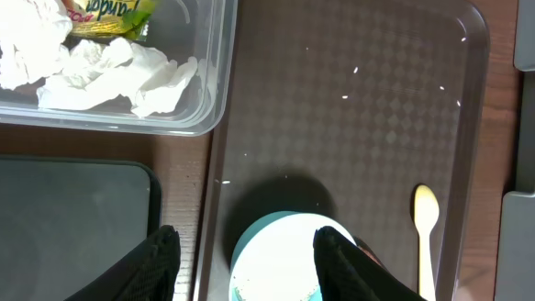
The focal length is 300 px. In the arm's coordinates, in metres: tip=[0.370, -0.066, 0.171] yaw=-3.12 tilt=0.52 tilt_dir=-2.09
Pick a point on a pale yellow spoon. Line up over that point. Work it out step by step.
Pale yellow spoon: at (425, 200)
Where the gripper would land: (187, 169)
Offset right in the picture ~ 0.260 m
Offset up in the picture ~ -0.040 m
Picture right, in the arm's axes = (cos(yaw), sin(yaw)) = (cos(-3.12), sin(-3.12)) = (-1.000, -0.022)
Picture up, in the arm's axes = (-sin(yaw), cos(yaw)) = (0.022, -1.000)
Move = offset right * picture right + offset up * picture up = 0.260 * (-1.000, -0.022) + (-0.040) * (0.022, -1.000) = (-0.261, 0.034) m
New position = tip + move = (0.370, -0.066) + (-0.261, 0.034) = (0.109, -0.032) m
Distance to move = sqrt((-0.261)**2 + 0.034**2) = 0.263 m
Lined up to begin with (within 0.02 m)? 0.263 >= 0.02, so no
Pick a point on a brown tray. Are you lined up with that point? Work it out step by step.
Brown tray: at (350, 125)
Where the gripper would land: (187, 169)
Offset right in the picture ~ 0.164 m
Offset up in the picture ~ 0.042 m
Picture right, in the arm's axes = (cos(yaw), sin(yaw)) = (cos(-3.12), sin(-3.12)) = (-1.000, -0.022)
Picture up, in the arm's axes = (-sin(yaw), cos(yaw)) = (0.022, -1.000)
Move = offset right * picture right + offset up * picture up = 0.164 * (-1.000, -0.022) + 0.042 * (0.022, -1.000) = (-0.163, -0.046) m
New position = tip + move = (0.370, -0.066) + (-0.163, -0.046) = (0.207, -0.112) m
Distance to move = sqrt((-0.163)**2 + (-0.046)**2) = 0.169 m
Lined up (within 0.02 m)? 0.169 >= 0.02, so no
